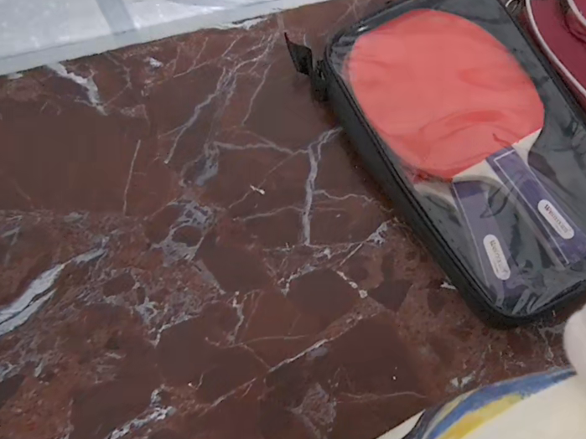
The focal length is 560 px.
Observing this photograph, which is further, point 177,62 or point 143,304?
point 177,62

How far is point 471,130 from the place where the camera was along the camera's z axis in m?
0.429

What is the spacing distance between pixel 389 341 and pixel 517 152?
0.171 meters

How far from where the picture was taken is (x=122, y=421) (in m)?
0.388

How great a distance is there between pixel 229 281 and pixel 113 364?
0.285 feet

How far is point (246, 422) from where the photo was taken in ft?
1.240

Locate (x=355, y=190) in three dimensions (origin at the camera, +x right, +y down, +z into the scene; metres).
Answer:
(0.053, -0.021, 0.446)

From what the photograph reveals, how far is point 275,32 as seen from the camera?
0.521 meters

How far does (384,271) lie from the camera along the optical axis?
1.360 ft

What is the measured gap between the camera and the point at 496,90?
0.449m

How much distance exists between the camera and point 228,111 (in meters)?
0.488

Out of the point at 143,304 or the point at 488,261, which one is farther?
the point at 143,304

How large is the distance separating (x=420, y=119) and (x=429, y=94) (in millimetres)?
26

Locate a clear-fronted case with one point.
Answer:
(490, 142)

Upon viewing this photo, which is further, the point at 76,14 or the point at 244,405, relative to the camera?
the point at 76,14

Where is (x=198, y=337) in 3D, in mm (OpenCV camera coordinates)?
(-58, 76, 407)

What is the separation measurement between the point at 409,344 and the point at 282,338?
0.288 ft

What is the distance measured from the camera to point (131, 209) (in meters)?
0.456
